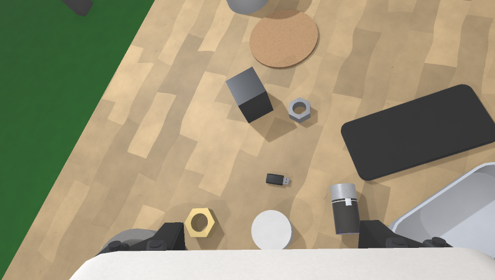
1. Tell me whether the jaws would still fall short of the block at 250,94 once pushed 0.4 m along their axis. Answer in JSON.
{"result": false}
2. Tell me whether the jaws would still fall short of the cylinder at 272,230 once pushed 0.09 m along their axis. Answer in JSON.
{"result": true}
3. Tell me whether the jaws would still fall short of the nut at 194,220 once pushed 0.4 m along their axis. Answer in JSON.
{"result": false}
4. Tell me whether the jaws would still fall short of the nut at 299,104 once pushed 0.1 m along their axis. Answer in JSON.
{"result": true}
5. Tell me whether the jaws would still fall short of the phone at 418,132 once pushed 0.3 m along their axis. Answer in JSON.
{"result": false}
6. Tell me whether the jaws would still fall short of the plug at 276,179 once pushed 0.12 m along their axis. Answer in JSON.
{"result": true}
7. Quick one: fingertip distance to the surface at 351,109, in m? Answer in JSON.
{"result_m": 0.273}
